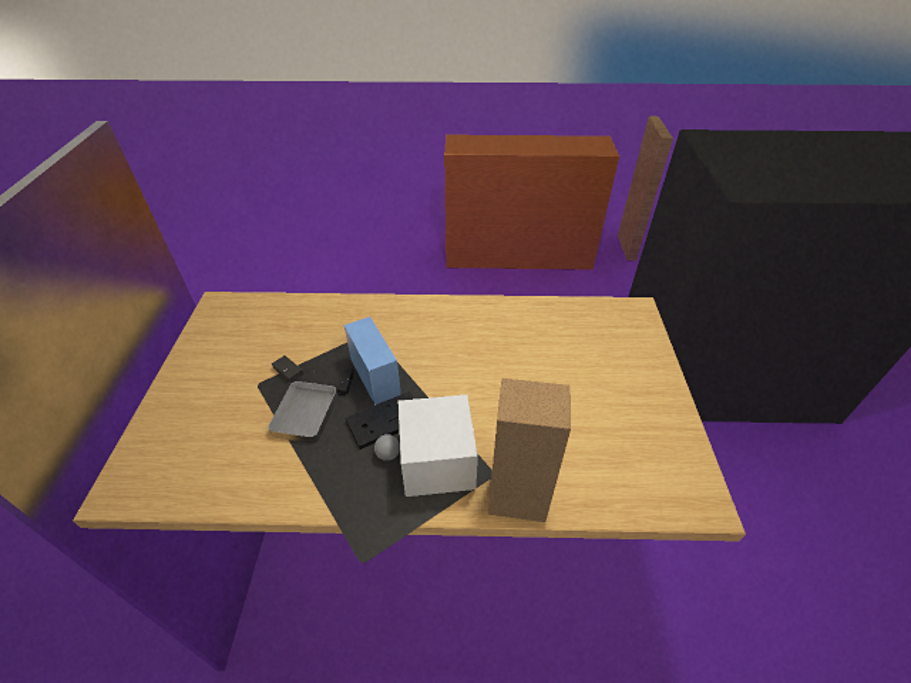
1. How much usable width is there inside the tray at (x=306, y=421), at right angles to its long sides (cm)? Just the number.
8.7
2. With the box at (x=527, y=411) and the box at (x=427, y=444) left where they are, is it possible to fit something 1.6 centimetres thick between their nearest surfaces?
yes
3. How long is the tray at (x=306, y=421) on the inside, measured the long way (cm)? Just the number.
11.3
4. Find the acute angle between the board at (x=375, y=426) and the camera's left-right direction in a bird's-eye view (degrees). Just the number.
29
